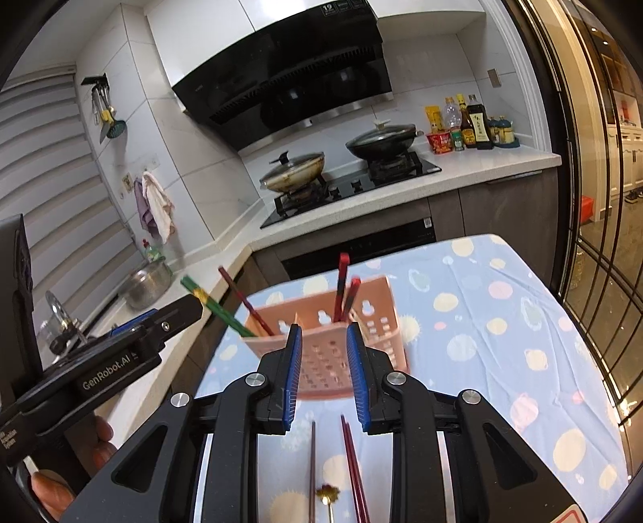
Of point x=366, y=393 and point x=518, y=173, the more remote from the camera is point x=518, y=173.
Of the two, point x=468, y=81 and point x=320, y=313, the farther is point x=468, y=81.
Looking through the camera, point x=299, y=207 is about 103 centimetres away.
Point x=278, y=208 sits 108 centimetres from the camera.
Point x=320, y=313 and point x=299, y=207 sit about 78 centimetres from each other.
